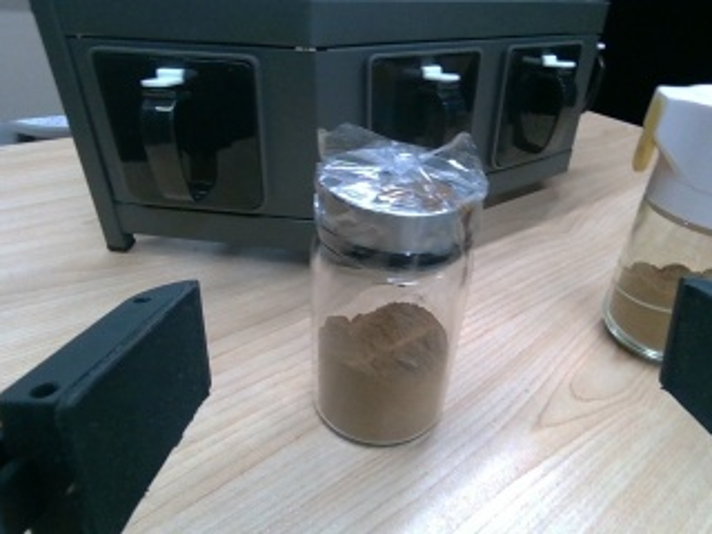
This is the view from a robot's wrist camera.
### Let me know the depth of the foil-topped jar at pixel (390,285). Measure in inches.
6.3

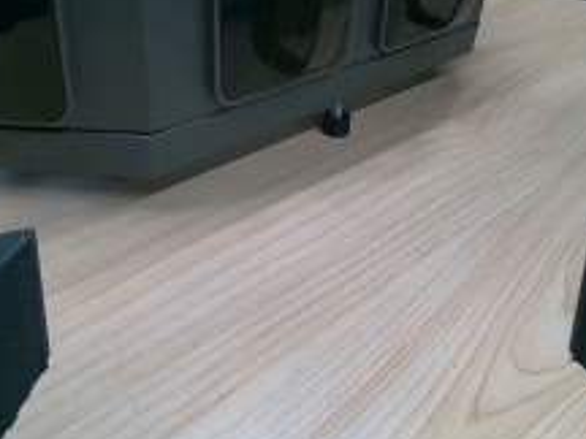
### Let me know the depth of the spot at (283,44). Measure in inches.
10.0

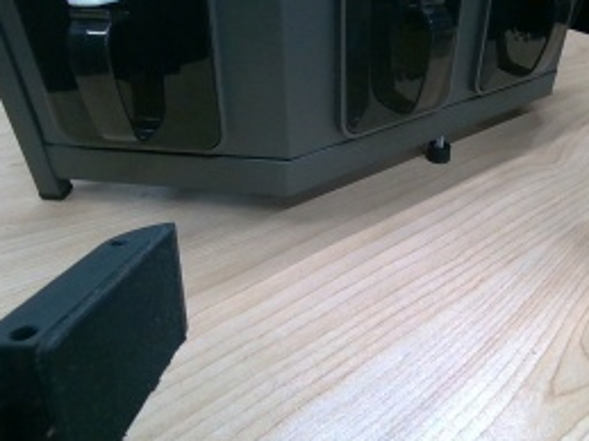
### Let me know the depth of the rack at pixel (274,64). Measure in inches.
8.8

